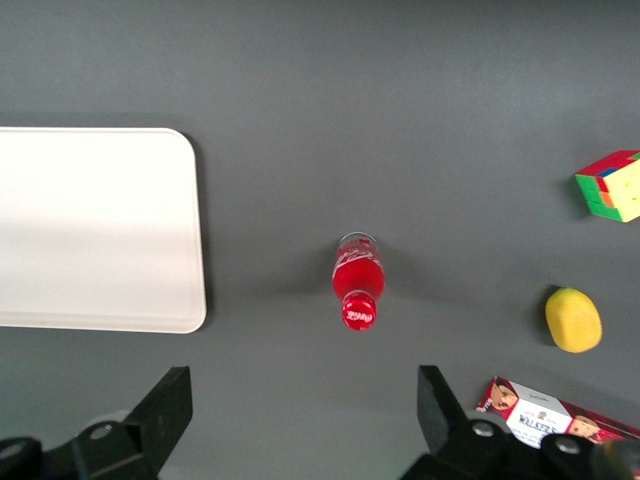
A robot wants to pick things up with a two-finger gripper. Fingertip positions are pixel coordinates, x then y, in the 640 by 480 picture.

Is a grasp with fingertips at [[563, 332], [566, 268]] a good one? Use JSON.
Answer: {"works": false, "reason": "finger_hits_object"}

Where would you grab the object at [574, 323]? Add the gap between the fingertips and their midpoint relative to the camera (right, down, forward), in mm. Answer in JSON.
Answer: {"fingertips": [[536, 327], [601, 311]], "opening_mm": 79, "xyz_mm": [304, 99, 476]}

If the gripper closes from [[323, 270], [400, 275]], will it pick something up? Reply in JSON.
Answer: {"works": false, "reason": "slips"}

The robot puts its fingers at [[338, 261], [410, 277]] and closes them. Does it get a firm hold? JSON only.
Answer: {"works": false, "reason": "misses"}

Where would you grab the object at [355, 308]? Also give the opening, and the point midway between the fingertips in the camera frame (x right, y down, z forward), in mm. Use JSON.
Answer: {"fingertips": [[330, 302], [386, 298]], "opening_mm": 49, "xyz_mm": [29, 53, 338]}

